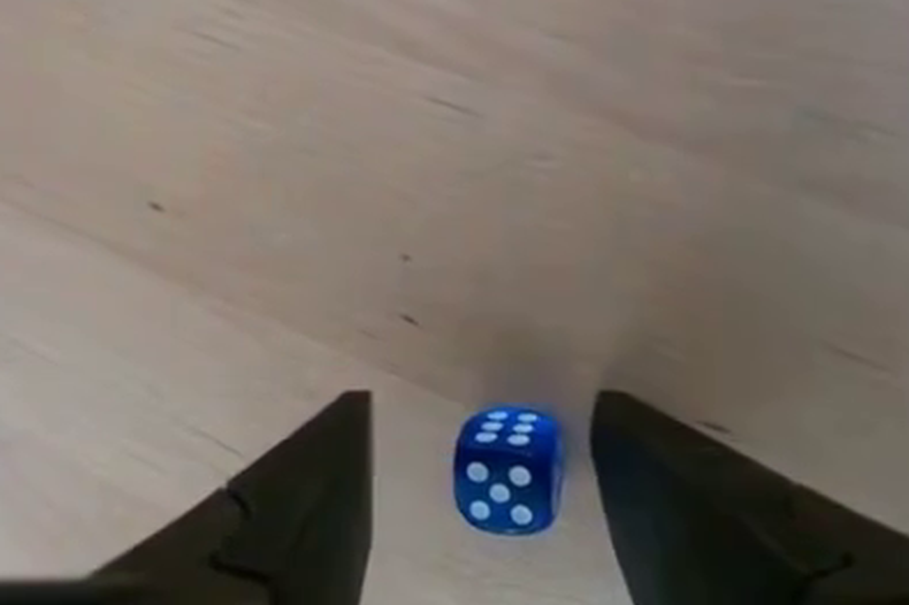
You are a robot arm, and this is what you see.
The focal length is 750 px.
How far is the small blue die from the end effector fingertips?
0.5 inches
